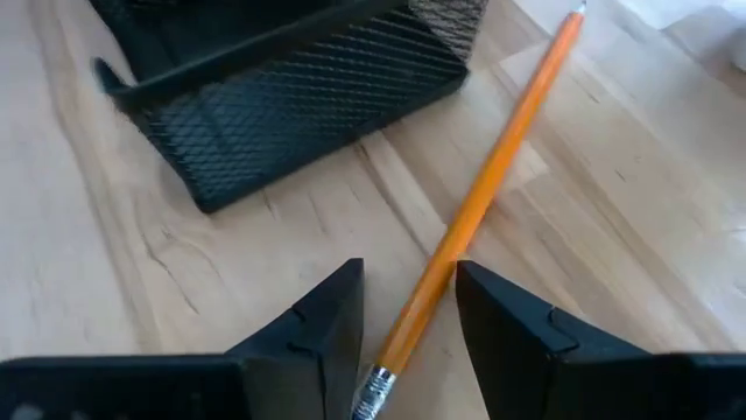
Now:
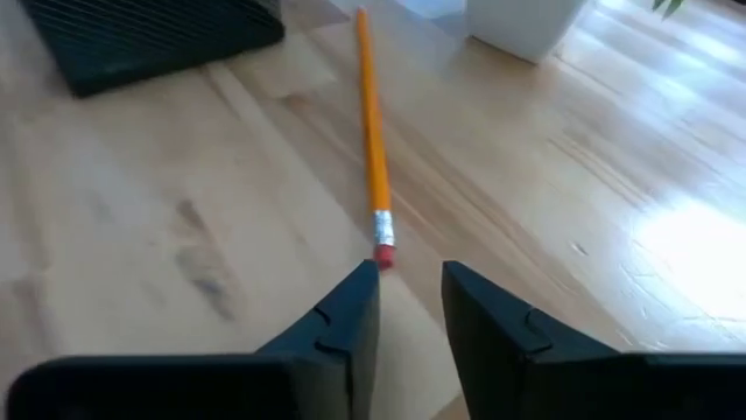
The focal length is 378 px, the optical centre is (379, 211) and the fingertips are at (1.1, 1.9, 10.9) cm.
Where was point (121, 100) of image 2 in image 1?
[257, 211]
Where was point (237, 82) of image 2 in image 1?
[398, 160]
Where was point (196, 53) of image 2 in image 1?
[350, 132]
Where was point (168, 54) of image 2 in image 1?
[315, 142]
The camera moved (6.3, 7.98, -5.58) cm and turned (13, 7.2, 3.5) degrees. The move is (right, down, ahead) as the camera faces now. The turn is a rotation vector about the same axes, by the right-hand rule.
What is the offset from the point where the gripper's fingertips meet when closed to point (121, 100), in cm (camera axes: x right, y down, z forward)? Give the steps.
Same point in image 1: (257, 211)
Lens distortion: small
Without the rotation = (257, 211) rotated by (-13, -7.2, -3.5) degrees = (200, 310)
Disparity in y = 310 - 100 = 210 px
Pixels from centre = 310 - 211 = 99 px
Depth = (focal length · move down - pixels from centre · move ahead) / disparity = (378 · 7.98 - 99 · (-5.58)) / 210 = (3016.44 - (-552.42)) / 210 = 3568.86 / 210 = 17.0 cm
Right of the camera ≈ -11.8 cm
Down from the camera ≈ -5.0 cm
From the fingertips = (right, down, depth) - fingertips = (-11.8, -5.0, 17.0) - (1.1, 1.9, 10.9) = (-12.9, -6.9, 6.1) cm
Would closing now pinch that exact spot? no
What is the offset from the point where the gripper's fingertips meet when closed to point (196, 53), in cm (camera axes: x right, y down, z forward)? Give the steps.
Same point in image 1: (350, 132)
Lens distortion: small
Without the rotation = (350, 132) rotated by (-13, -7.2, -3.5) degrees = (300, 222)
Disparity in y = 222 - 53 = 169 px
Pixels from centre = 222 - 211 = 11 px
Depth = (focal length · move down - pixels from centre · move ahead) / disparity = (378 · 7.98 - 11 · (-5.58)) / 169 = (3016.44 - (-61.38)) / 169 = 3077.82 / 169 = 18.2 cm
Right of the camera = (x - centre x) · depth / focal length = (196 - 379) · 18.2 / 378 = -8.8 cm
Down from the camera = (y - centre y) · depth / focal length = (53 - 211) · 18.2 / 378 = -7.6 cm
From the fingertips = (right, down, depth) - fingertips = (-8.8, -7.6, 18.2) - (1.1, 1.9, 10.9) = (-9.9, -9.5, 7.3) cm
Would closing now pinch that exact spot? no
